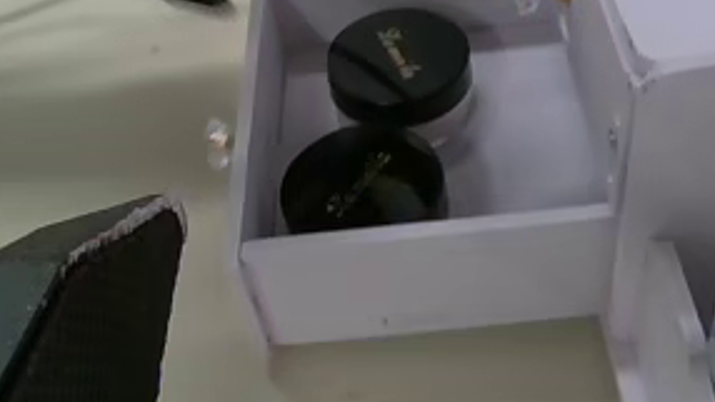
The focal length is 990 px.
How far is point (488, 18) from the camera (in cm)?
39.8
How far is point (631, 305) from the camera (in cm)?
29.5
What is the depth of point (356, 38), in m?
0.365
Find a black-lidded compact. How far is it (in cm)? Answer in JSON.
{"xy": [363, 178], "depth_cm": 31.7}
